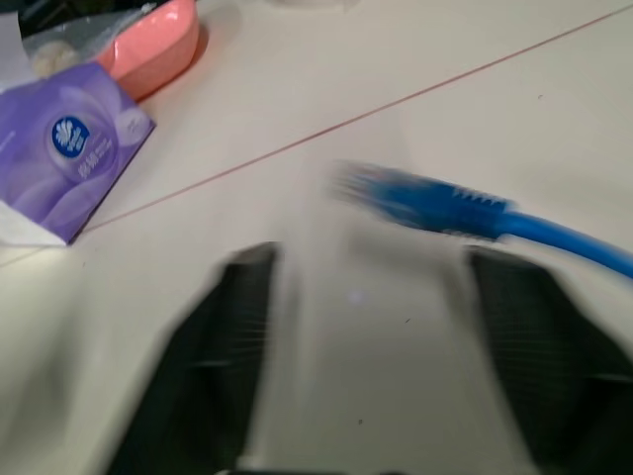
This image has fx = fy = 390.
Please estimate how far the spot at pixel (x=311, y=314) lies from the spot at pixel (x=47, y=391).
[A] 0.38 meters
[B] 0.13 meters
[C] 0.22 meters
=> [B] 0.13 meters
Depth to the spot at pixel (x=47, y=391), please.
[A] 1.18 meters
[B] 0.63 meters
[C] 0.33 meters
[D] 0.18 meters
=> [D] 0.18 meters
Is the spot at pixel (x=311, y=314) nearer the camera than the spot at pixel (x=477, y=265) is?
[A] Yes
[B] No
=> [B] No
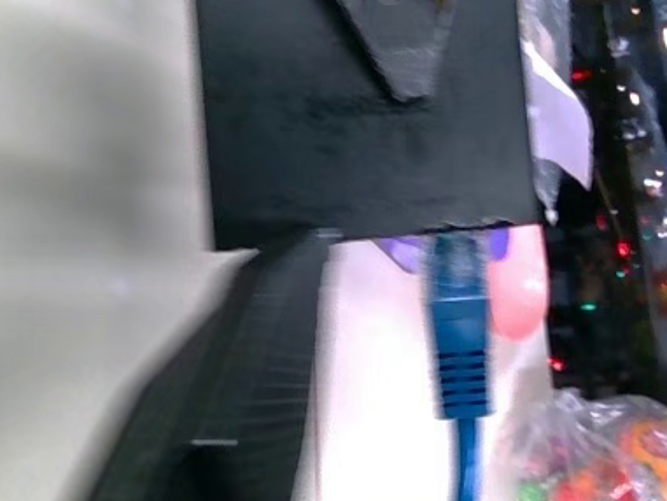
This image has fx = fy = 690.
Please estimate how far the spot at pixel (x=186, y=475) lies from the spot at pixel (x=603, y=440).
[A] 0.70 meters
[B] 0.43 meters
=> [B] 0.43 meters
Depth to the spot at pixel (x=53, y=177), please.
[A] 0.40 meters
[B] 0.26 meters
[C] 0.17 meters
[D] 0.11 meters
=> [C] 0.17 meters
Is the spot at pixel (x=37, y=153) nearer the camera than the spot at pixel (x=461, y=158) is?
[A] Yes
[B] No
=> [B] No
